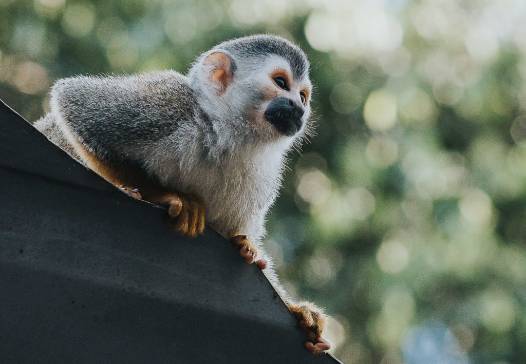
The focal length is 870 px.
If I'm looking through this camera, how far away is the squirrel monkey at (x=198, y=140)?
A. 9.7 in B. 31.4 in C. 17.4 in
C
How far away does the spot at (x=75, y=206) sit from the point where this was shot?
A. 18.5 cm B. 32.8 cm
B
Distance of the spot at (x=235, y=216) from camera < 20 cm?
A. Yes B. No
B
